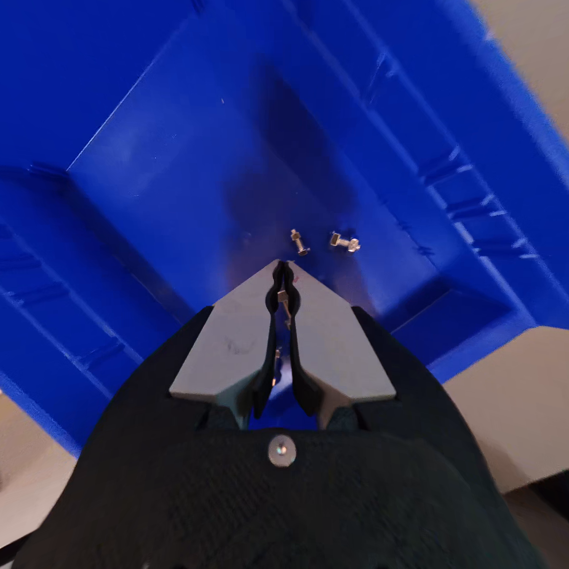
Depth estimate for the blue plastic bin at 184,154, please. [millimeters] 173 mm
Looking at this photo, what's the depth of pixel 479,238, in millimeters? 117 mm
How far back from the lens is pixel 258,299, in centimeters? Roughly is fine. 10 cm
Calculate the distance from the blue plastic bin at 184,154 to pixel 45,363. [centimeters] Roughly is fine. 15 cm
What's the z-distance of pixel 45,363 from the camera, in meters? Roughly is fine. 0.12 m
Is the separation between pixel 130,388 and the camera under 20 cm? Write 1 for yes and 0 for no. 1
